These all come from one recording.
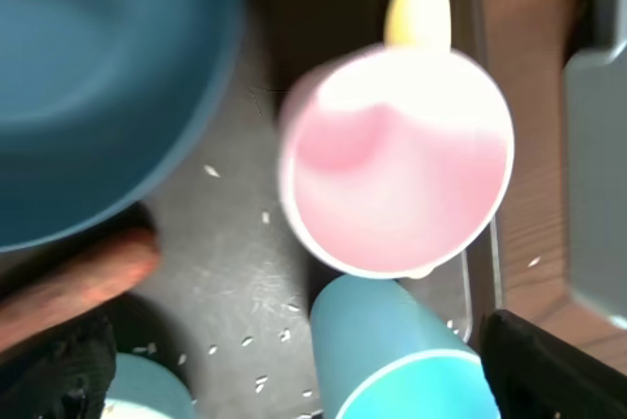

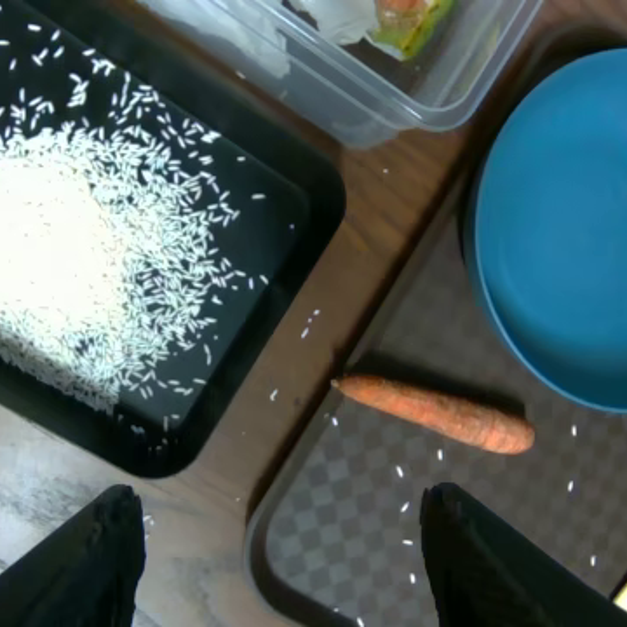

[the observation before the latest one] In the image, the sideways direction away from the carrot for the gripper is right.
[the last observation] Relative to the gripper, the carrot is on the right.
